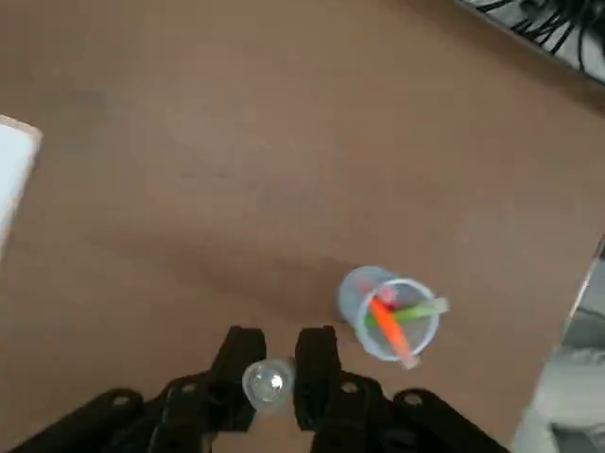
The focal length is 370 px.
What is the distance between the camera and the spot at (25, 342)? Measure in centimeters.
about 40.9 cm
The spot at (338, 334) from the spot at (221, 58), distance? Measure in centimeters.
about 36.6 cm
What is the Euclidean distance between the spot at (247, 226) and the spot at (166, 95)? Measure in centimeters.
about 17.3 cm
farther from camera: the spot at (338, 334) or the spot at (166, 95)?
the spot at (338, 334)
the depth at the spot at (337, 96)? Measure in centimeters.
about 44.4 cm
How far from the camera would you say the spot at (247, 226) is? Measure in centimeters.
about 44.1 cm
